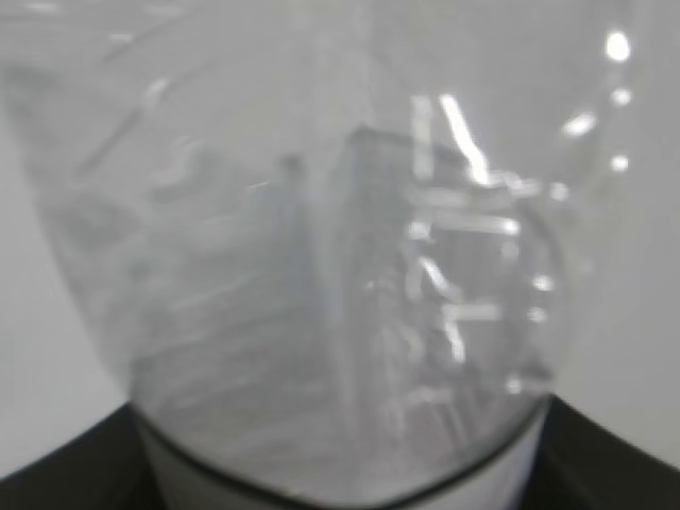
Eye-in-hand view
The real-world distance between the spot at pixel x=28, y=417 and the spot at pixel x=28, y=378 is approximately 2.4 cm.
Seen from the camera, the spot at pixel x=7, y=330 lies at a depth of 32.6 cm.
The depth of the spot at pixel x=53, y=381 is 35.9 cm.
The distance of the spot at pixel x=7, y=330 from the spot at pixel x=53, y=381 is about 5.4 cm.
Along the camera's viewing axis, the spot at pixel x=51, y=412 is 35.4 cm out.
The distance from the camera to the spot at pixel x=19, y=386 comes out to 33.2 cm.
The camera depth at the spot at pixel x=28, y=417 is 33.7 cm.
